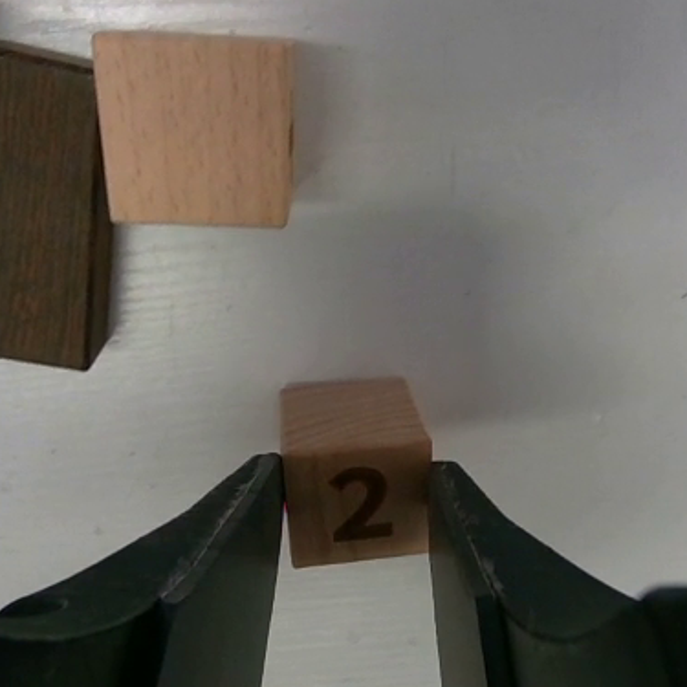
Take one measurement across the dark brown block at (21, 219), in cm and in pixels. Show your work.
True size ≈ 5.8 cm
Edge pixels: (17, 46), (26, 359)
Size in pixels = √((26 - 17)² + (359 - 46)²) = 313 px
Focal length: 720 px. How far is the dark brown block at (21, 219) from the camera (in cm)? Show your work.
Depth = focal length · true size / size in pixels = 720 · 5.8 / 313 = 13.3 cm
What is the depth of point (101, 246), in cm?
14.0
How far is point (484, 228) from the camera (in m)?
0.154
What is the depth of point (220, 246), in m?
0.151
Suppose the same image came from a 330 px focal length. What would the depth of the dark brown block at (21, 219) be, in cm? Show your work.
Depth = focal length · true size / size in pixels = 330 · 5.8 / 313 = 6.1 cm
